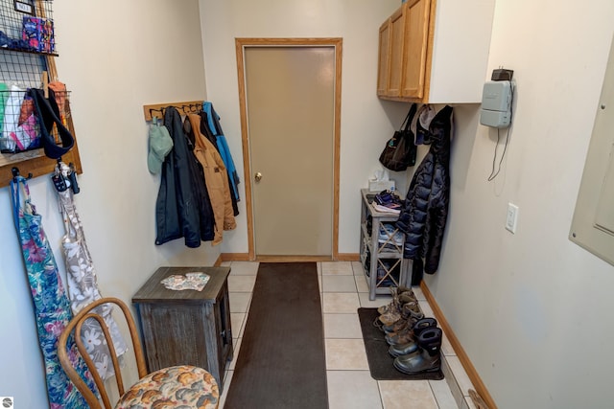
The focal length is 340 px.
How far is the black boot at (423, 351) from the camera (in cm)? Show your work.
Opposite edges: (393, 359), (440, 359)
True span ≈ 28.7 cm
Span in the image = 440 − 393 = 47 px
Depth = focal length × true span ÷ span in the image = 340 × 28.7 ÷ 47 = 207.6 cm
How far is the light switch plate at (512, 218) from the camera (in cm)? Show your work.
Opposite edges: (513, 204), (510, 232)
True span ≈ 13.3 cm
Span in the image = √((513 − 510)² + (232 − 204)²) = 28 px
Depth = focal length × true span ÷ span in the image = 340 × 13.3 ÷ 28 = 161.5 cm
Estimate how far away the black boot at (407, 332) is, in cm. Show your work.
Opposite edges: (386, 342), (436, 320)
True span ≈ 35.2 cm
Span in the image = √((436 − 386)² + (342 − 320)²) = 55 px
Depth = focal length × true span ÷ span in the image = 340 × 35.2 ÷ 55 = 217.6 cm
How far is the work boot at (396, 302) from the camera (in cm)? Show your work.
Opposite edges: (377, 309), (420, 308)
True span ≈ 30.4 cm
Span in the image = √((420 − 377)² + (309 − 308)²) = 43 px
Depth = focal length × true span ÷ span in the image = 340 × 30.4 ÷ 43 = 240.4 cm
